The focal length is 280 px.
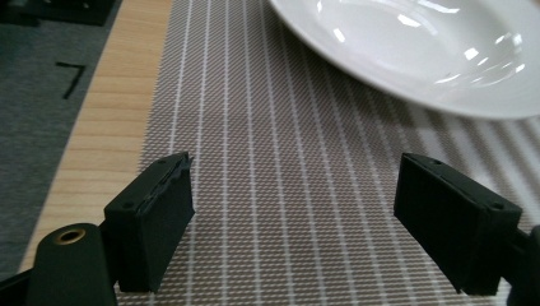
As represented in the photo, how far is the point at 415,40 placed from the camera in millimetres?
219

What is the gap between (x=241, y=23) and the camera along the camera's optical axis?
19.2 cm

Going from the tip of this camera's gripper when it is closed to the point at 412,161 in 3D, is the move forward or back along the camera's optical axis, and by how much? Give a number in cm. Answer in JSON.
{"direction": "back", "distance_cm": 2.7}

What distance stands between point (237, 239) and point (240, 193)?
0.021 m

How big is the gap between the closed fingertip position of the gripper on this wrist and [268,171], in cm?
2.3

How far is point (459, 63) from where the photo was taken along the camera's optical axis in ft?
0.671

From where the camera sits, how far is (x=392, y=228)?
128 millimetres

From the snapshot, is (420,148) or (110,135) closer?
(110,135)

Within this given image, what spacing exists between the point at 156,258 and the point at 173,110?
9.2cm

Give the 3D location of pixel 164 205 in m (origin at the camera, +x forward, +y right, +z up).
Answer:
(0.072, -0.028, -0.014)

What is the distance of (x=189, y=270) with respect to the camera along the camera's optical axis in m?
0.105

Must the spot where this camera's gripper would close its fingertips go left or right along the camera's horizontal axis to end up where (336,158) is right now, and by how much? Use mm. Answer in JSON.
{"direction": "right", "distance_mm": 25}

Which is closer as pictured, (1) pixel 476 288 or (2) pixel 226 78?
(1) pixel 476 288

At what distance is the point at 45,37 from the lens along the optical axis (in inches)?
41.44

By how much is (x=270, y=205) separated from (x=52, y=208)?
88 millimetres

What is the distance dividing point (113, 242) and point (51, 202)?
0.233 ft

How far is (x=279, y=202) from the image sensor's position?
0.126 m

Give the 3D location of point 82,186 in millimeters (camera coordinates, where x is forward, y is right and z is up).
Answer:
(115, -79, -14)

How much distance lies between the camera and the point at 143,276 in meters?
0.064

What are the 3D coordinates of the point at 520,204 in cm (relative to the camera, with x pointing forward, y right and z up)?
(14.9, 13.5, -2.8)

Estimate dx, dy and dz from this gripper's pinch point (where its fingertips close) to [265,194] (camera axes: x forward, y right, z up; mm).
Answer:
(13, -12, -11)

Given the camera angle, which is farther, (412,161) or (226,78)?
(226,78)

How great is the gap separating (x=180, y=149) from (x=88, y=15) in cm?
134.7

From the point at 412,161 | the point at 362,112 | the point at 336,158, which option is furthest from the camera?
the point at 362,112

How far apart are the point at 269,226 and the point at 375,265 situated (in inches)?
1.90

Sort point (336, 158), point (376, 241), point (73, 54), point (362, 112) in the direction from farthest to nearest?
point (73, 54)
point (362, 112)
point (336, 158)
point (376, 241)

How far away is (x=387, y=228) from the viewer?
0.128m
